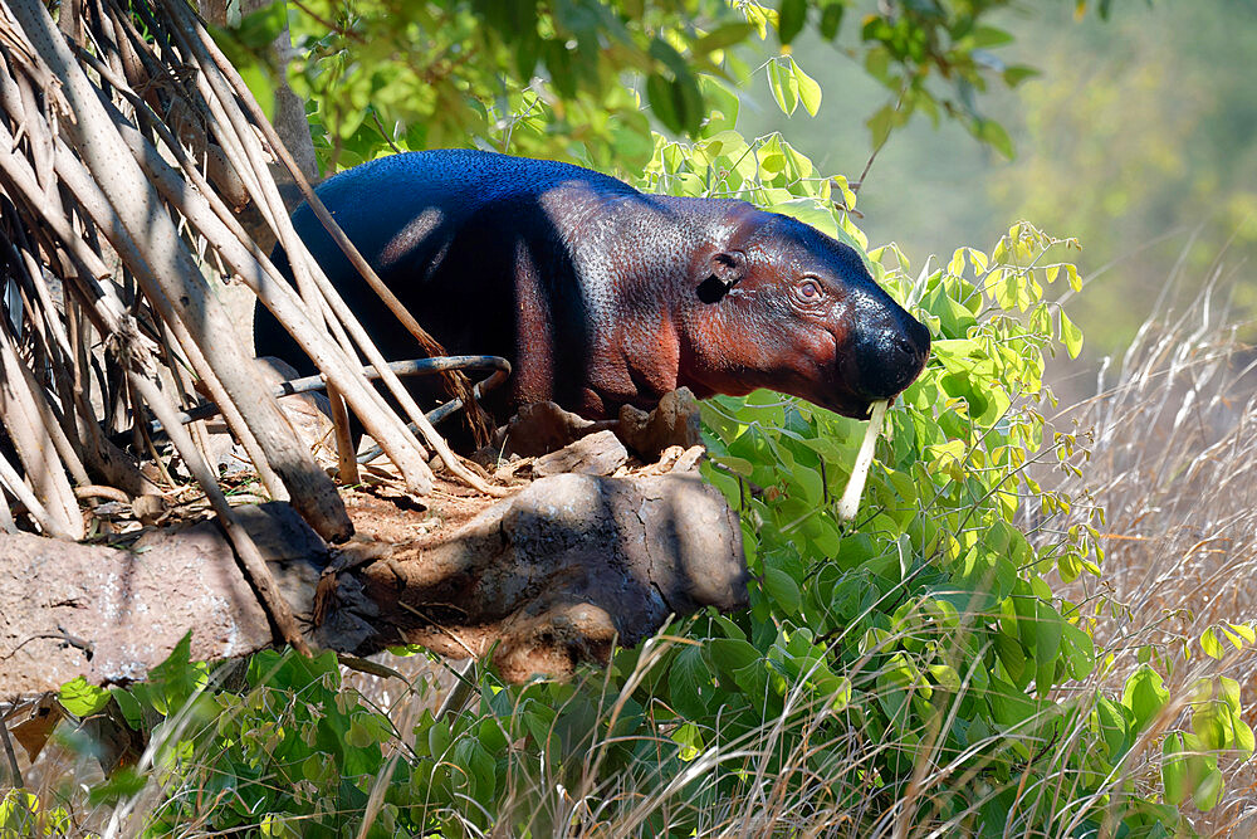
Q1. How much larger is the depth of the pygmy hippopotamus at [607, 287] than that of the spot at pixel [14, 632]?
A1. 2.2 ft.

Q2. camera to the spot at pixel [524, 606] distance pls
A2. 9.1 ft.

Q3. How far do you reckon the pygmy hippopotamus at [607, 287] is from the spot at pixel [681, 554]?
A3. 2.2 ft.

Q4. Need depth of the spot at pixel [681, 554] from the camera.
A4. 9.3 ft.

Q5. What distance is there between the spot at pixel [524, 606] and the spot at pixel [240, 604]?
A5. 1.4 ft.

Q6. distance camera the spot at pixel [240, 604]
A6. 8.9 ft.

